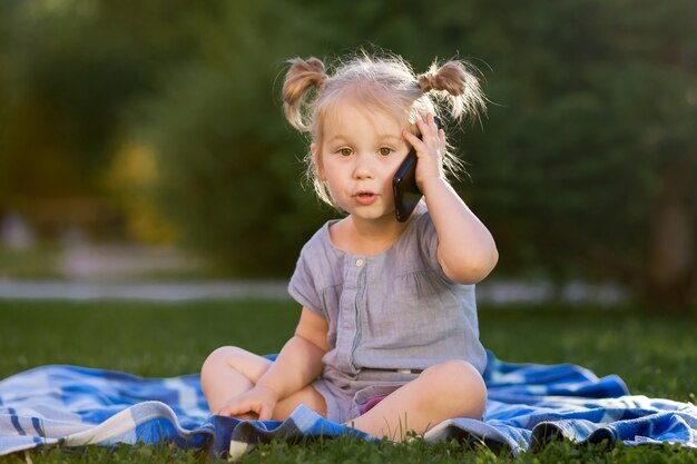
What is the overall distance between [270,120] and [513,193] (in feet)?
9.41

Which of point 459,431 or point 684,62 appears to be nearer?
point 459,431

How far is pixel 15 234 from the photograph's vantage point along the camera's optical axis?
776 inches

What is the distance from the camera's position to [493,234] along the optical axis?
8414 millimetres

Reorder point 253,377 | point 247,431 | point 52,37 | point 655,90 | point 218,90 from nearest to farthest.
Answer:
point 247,431, point 253,377, point 655,90, point 218,90, point 52,37

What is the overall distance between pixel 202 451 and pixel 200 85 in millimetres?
10007

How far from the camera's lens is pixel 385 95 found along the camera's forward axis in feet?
10.9

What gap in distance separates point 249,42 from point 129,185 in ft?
9.70

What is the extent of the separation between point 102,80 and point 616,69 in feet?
50.8

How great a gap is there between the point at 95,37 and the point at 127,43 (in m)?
0.73

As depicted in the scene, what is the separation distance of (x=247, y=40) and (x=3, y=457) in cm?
941

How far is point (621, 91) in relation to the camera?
25.1 feet

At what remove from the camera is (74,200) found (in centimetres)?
2236

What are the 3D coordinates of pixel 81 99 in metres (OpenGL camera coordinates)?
(-5.72, 2.84, -21.55)

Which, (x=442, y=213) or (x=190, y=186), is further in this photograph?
(x=190, y=186)

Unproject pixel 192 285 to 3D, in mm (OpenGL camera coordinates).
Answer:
(-1930, -659, -12391)

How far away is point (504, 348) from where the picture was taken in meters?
5.95

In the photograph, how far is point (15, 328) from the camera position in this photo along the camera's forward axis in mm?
7312

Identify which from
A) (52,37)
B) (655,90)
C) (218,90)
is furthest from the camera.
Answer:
(52,37)

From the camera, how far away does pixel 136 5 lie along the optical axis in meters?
23.4

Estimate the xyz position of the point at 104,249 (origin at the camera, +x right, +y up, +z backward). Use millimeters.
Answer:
(-4565, -333, -18766)

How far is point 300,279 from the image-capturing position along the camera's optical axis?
3.65 m

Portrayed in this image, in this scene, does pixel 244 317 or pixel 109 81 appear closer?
pixel 244 317
